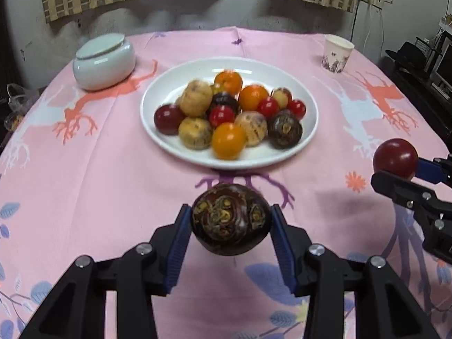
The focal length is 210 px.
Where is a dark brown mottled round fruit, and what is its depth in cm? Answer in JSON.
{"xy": [231, 219], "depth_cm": 10.3}
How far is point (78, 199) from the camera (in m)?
0.20
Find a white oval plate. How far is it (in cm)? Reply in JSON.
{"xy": [160, 139], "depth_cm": 24.9}
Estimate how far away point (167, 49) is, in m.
0.45
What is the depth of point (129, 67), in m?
0.37
